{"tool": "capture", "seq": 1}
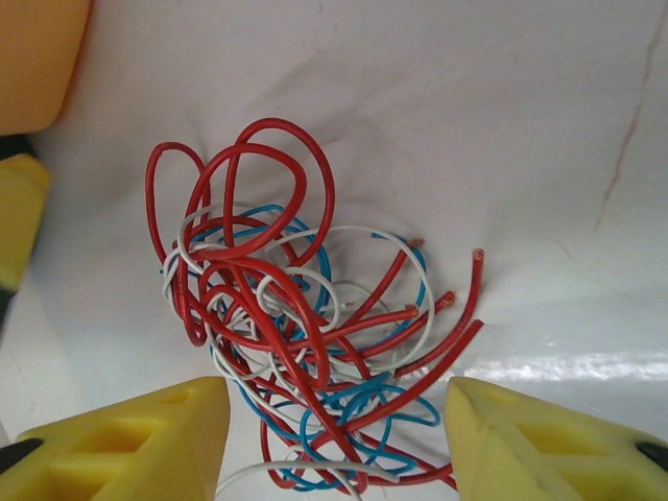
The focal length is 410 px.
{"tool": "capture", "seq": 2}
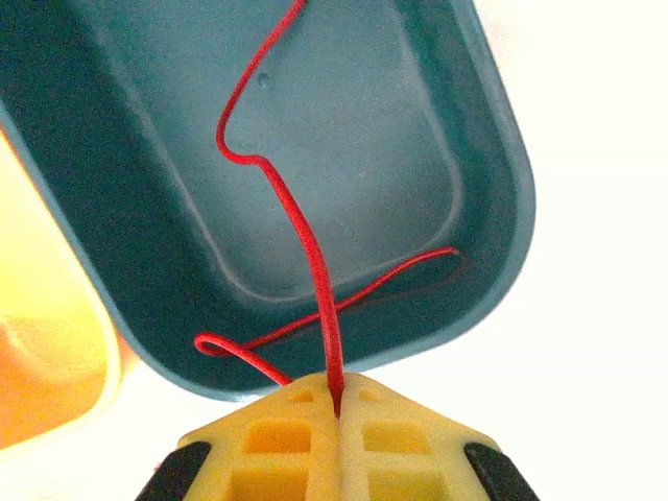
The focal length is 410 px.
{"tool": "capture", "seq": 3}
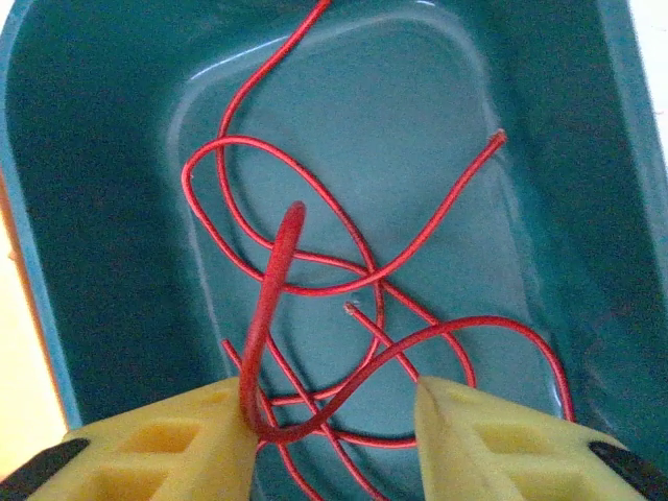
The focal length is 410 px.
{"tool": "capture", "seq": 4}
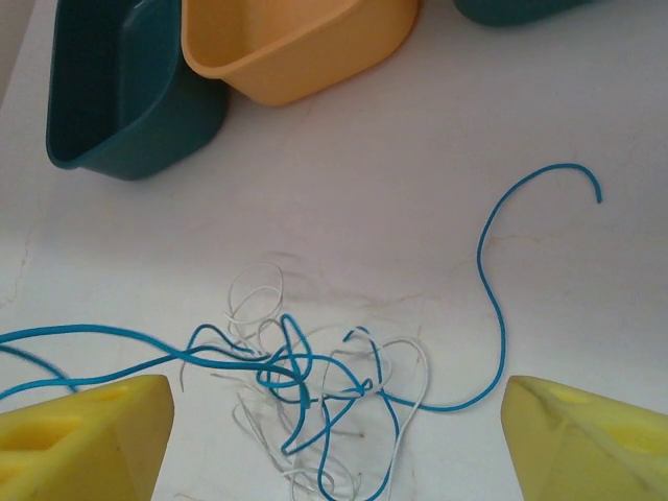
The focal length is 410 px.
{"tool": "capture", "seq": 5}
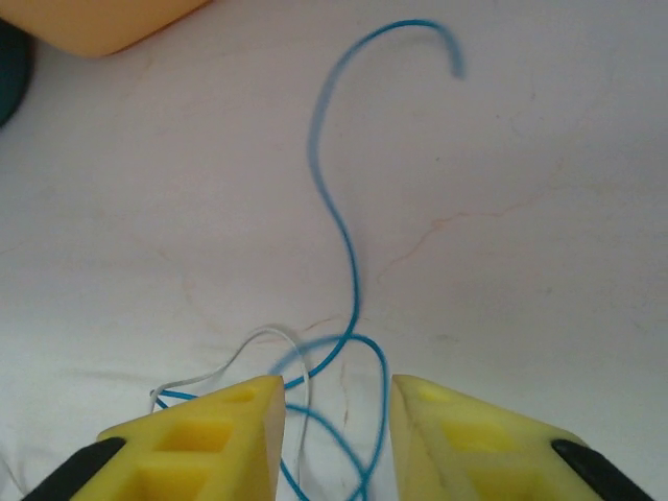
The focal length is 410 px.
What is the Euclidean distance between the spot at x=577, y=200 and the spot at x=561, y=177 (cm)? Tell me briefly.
Straight line: 0.9 cm.
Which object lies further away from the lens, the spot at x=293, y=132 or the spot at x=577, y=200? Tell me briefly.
The spot at x=293, y=132 is farther.
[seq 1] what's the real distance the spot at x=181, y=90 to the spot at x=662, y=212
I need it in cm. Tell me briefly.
About 18.6 cm apart.
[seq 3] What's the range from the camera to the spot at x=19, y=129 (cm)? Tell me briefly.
Its depth is about 12.1 cm.
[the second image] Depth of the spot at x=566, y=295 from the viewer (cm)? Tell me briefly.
The spot at x=566, y=295 sits about 18.8 cm away.
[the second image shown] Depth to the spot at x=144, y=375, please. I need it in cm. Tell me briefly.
Depth: 25.6 cm.
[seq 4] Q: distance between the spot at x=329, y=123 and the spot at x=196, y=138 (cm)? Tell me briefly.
Close to 11.4 cm.
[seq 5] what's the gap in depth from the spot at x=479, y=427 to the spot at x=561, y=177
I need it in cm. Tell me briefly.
It's 6.3 cm farther away.
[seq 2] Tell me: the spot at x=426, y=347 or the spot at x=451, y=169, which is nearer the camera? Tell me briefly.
Closer: the spot at x=426, y=347
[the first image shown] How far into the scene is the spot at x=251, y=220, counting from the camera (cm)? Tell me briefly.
Around 17.2 cm.
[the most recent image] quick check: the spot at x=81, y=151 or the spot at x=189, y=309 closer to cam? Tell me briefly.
The nearer one is the spot at x=189, y=309.
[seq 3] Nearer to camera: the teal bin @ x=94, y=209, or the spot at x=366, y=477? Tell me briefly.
The teal bin @ x=94, y=209, it seems.
